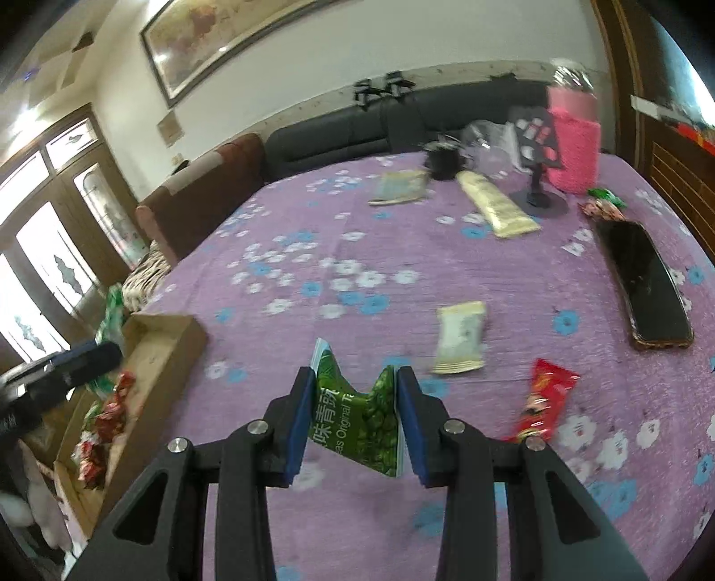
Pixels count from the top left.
[request] The spot at (413, 92) is how far from the camera (inches)?
[reply] 41.9
[request] closer to camera: the spot at (438, 134) or the spot at (497, 199)?
[reply] spot at (497, 199)
[request] If I drew a straight line from the spot at (177, 199) to the spot at (233, 156), how long would it be (inches)?
[reply] 19.5
[request] depth of the spot at (314, 95)
(Unit: inches)
[reply] 51.8
[request] How far are the spot at (314, 95) and the spot at (413, 92) from each other (inches)?
[reply] 25.0
